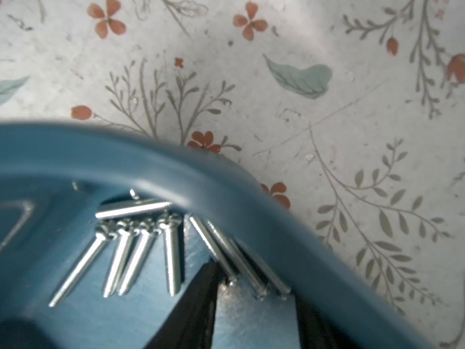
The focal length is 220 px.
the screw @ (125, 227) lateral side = left
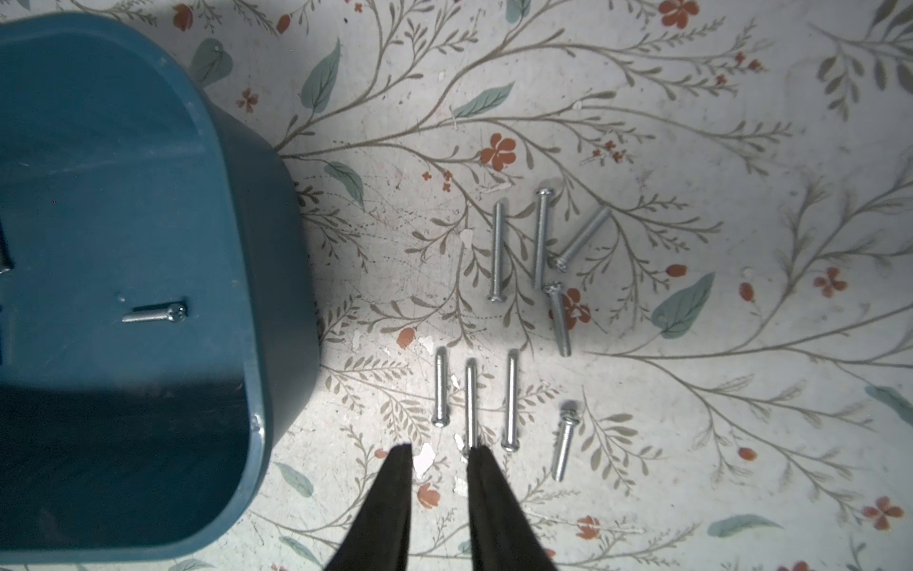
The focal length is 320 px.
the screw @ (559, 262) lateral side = right
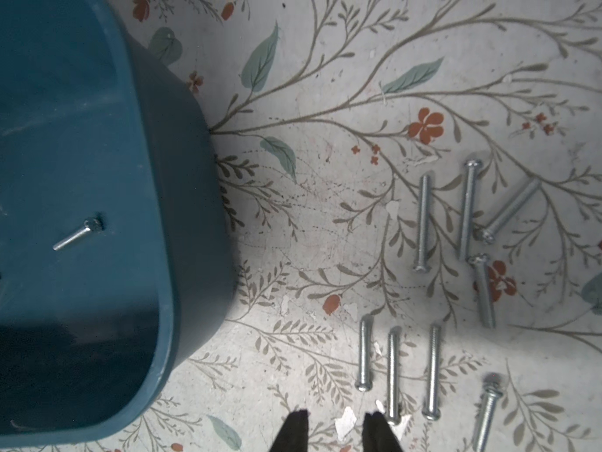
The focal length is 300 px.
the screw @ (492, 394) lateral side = right
